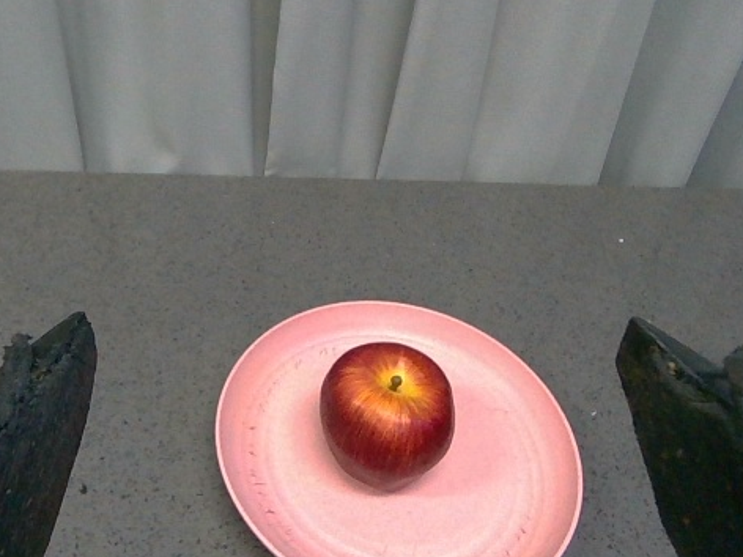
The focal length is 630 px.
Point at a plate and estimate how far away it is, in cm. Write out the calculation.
Location: (488, 520)
Edge pixels: (218, 446), (576, 446)
Apparent size = 576 − 218 = 358 px
Physical size ≈ 22.4 cm
Depth = focal length × physical size / apparent size = 630 × 22.4 / 358 = 39.4 cm
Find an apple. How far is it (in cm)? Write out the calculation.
Location: (386, 408)
Edge pixels: (387, 342), (387, 490)
Apparent size = 490 − 342 = 148 px
Physical size ≈ 8.5 cm
Depth = focal length × physical size / apparent size = 630 × 8.5 / 148 = 36.2 cm
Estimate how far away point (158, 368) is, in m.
0.458
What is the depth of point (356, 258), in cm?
58.4
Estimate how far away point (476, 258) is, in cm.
59.8
